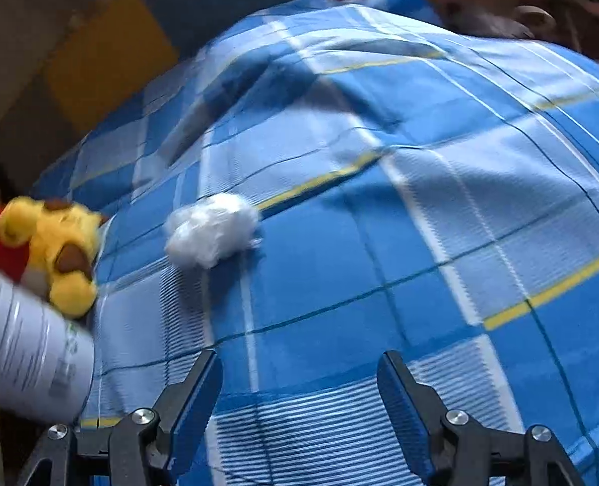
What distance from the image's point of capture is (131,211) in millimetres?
365

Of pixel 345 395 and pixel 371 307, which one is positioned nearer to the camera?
pixel 345 395

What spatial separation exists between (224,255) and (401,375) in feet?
0.55

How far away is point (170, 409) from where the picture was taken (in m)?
0.07

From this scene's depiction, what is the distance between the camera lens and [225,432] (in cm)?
16.3

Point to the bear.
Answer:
[20,243]

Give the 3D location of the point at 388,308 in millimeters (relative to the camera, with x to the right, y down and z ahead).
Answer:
(53, 38, 177)

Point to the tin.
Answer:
(16, 349)

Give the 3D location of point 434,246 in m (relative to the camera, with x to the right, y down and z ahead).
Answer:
(0.087, 0.001, 0.188)

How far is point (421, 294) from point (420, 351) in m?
0.04

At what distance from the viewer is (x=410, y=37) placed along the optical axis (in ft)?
1.15

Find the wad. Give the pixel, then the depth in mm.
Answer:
(212,235), 216 mm

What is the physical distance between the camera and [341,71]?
318mm

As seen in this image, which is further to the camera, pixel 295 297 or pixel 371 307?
pixel 295 297

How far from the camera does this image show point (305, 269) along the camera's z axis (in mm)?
216

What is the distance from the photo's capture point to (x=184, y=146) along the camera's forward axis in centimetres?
44.8

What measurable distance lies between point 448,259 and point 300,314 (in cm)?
10.2

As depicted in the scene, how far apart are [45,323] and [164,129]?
41.8 cm

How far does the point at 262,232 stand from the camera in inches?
9.85

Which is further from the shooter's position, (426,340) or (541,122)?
(541,122)
